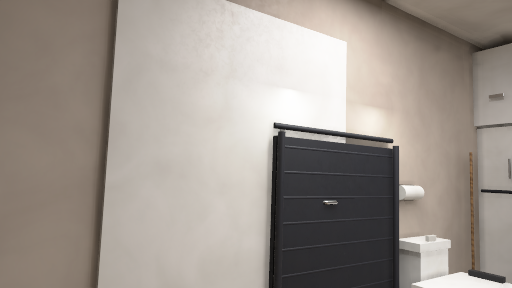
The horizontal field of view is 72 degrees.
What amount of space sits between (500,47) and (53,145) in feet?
12.200

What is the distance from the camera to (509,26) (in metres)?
3.084

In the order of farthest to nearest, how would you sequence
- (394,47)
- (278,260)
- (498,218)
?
(498,218)
(394,47)
(278,260)

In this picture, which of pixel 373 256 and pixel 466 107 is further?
pixel 466 107

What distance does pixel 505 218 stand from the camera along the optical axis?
318.1 centimetres

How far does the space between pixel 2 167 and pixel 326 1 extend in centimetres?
205.7

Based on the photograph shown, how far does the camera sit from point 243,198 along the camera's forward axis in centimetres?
187.3

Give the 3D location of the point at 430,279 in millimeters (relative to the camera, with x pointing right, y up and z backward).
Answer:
(1200, -932, -2416)

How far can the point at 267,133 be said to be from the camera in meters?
1.985

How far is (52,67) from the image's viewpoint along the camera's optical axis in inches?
56.83

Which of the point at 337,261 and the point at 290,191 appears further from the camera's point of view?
the point at 337,261

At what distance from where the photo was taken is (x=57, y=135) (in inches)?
56.68

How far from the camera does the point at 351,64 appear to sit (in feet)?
8.104

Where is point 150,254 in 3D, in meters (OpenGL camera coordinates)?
(-0.476, -0.499, -1.585)

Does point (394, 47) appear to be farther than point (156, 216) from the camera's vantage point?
Yes

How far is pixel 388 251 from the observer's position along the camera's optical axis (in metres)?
2.471

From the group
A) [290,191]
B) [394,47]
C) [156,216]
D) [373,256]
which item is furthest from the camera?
[394,47]

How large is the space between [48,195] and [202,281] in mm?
798

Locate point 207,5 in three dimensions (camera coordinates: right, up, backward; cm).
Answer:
(-25.1, 71.7, -181.8)

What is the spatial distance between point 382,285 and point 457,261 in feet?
3.760

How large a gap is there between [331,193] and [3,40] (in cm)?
181.5

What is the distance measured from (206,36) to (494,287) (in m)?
2.383

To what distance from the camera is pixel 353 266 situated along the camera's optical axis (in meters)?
2.265
